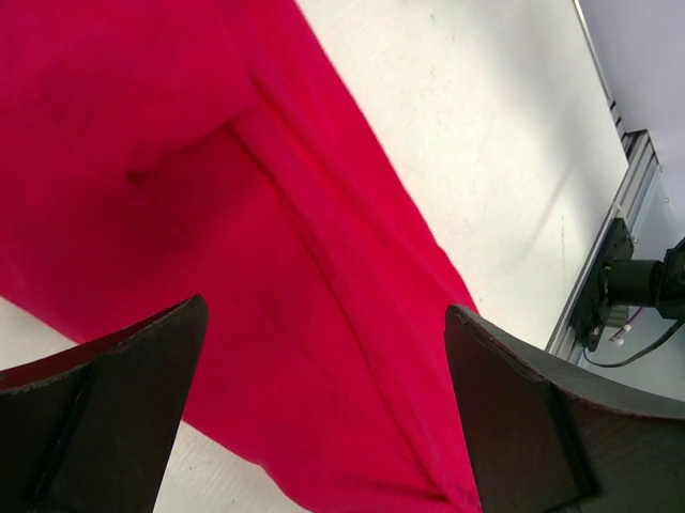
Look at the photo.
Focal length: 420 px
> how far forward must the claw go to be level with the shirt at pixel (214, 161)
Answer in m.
0.121 m
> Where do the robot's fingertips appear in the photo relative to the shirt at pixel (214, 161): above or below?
below
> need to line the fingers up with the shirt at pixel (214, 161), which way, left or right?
left
